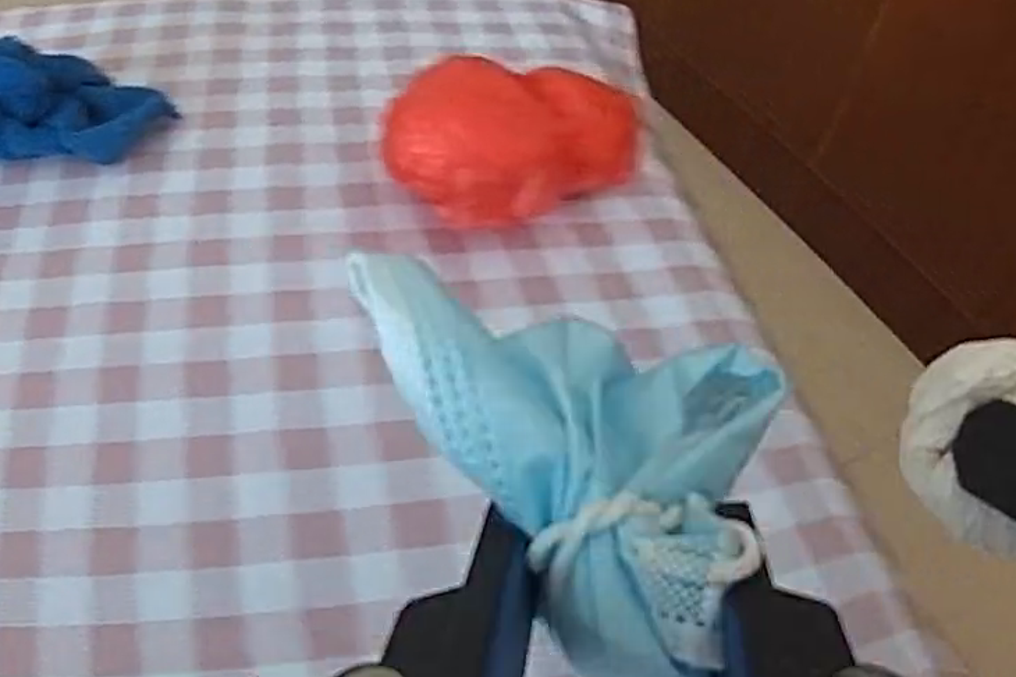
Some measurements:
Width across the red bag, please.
5.8 centimeters
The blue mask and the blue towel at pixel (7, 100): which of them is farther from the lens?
the blue towel
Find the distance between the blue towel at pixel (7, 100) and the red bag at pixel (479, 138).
19.5 centimeters
